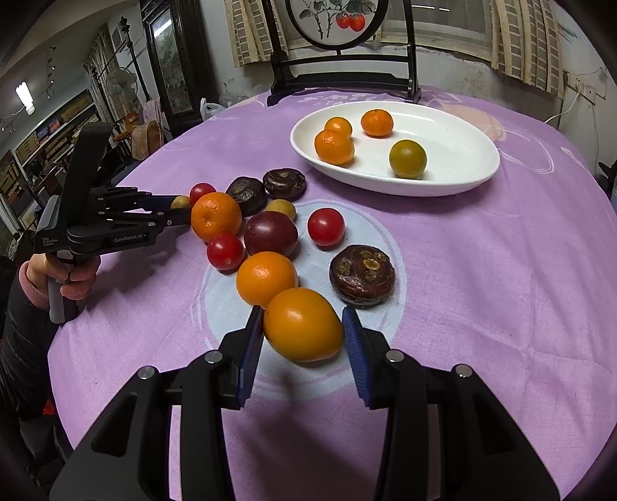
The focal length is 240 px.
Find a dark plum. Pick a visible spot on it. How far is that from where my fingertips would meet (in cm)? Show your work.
Where the fingertips would meet: pixel (307, 317), depth ≈ 12.9 cm
Dark plum: pixel (271, 233), depth ≈ 15.9 cm
Forward = object depth - fingertip depth = 15.9 - 12.9 = 3.0 cm
Right of the fingertips ≈ -2.4 cm
Down from the fingertips ≈ -4.9 cm
Straight-line distance = √(forward² + right² + down²) = √(3.0² + (-2.4)² + (-4.9)²) = 6.2 cm
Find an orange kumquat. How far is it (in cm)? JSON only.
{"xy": [303, 325], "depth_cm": 10.2}
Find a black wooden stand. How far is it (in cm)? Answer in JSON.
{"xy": [343, 83], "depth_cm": 44.8}
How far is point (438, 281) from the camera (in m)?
0.143
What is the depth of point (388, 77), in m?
0.387
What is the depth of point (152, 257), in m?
0.211
